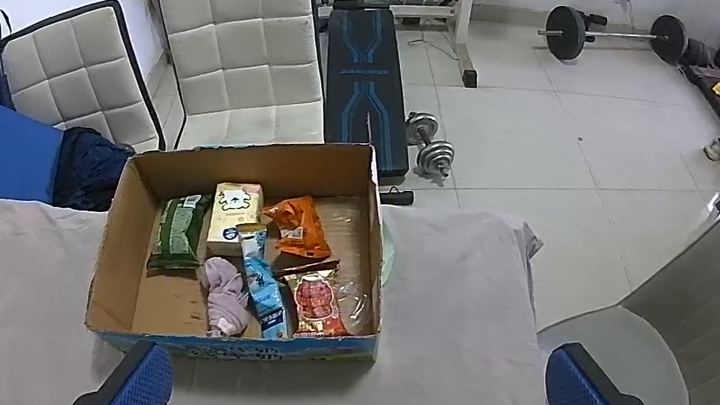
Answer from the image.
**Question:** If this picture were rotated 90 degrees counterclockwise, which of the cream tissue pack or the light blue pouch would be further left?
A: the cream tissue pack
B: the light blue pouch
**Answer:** A

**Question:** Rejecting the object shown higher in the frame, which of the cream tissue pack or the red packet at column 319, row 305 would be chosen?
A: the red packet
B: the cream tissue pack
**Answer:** A

